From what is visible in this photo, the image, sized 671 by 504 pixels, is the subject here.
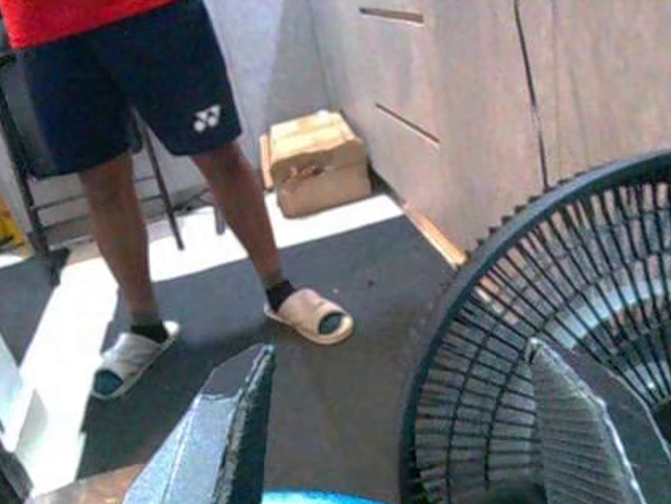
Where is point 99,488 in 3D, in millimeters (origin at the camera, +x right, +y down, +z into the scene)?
(-397, 397, 1059)

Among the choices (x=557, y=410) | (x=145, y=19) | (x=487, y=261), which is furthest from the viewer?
(x=145, y=19)

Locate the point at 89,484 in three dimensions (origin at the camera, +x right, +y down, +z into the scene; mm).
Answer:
(-419, 395, 1074)

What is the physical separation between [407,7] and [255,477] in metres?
1.342

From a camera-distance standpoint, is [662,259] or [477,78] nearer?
[662,259]

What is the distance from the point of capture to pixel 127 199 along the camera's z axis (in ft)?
4.089

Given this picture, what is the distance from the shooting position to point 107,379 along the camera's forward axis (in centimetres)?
129.5

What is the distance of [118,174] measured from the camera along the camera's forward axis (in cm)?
120.7

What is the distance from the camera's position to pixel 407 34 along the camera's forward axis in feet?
4.443

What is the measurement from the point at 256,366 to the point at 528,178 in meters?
0.971

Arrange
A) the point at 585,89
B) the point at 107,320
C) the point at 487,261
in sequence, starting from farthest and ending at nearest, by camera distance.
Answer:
the point at 107,320
the point at 585,89
the point at 487,261

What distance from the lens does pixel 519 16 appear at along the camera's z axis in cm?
90.4

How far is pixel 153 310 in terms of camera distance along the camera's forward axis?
137.5cm

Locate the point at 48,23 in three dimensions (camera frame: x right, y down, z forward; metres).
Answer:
(-0.465, -0.370, 1.056)

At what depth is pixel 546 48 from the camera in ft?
2.829

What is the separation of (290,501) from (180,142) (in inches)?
38.03

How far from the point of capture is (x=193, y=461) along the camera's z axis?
0.251ft

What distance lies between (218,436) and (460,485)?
0.994 feet

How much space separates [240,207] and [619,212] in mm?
1017

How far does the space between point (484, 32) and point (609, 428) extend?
1.026m

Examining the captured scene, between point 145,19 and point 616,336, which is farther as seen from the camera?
point 145,19

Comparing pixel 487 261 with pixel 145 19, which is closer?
pixel 487 261

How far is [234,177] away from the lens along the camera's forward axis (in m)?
1.269
